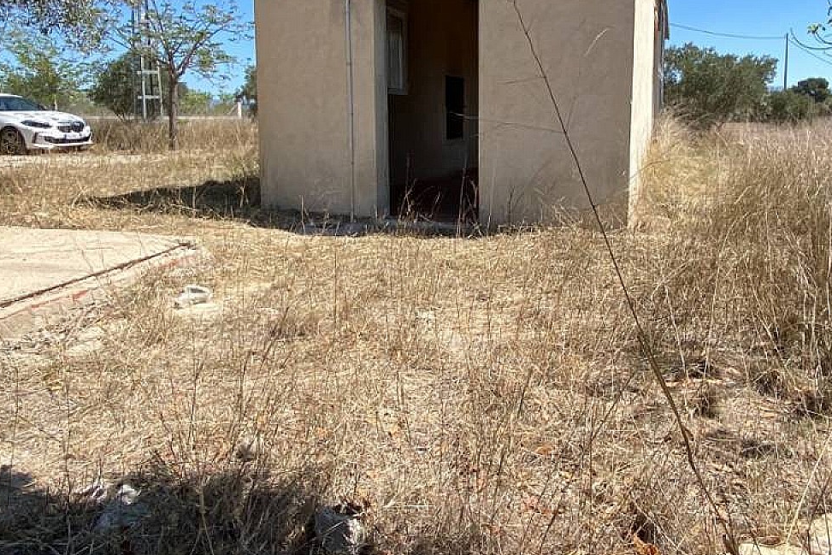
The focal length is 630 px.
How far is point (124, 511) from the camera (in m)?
1.863
